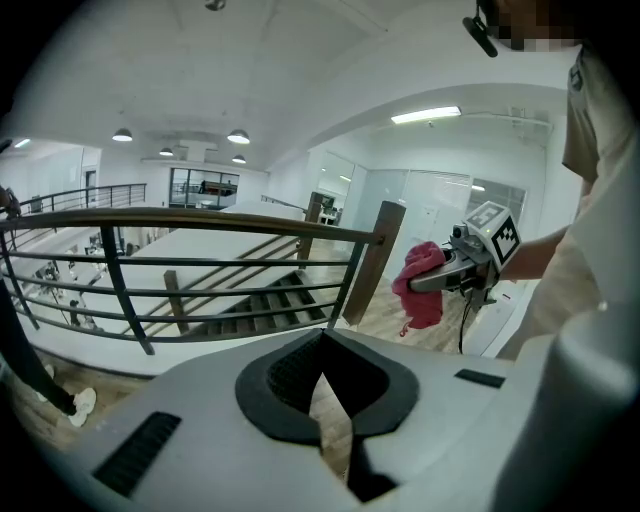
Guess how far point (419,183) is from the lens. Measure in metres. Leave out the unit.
2.59
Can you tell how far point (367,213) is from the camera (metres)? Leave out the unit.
3.81
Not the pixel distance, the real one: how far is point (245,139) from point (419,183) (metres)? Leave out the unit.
3.95
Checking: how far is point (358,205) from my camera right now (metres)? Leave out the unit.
4.05
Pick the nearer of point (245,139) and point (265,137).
point (245,139)
